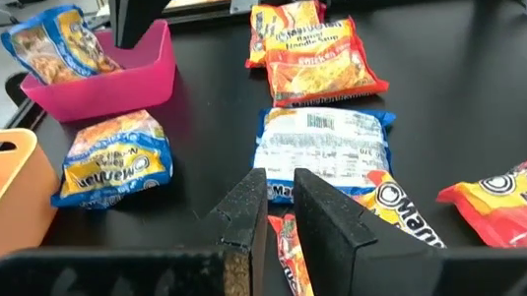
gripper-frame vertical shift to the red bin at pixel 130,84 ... 0.03 m down
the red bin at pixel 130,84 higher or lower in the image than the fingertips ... higher
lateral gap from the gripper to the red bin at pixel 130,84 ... 0.16 m to the left
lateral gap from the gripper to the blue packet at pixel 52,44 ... 0.28 m to the left
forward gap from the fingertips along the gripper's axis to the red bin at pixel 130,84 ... 0.30 m
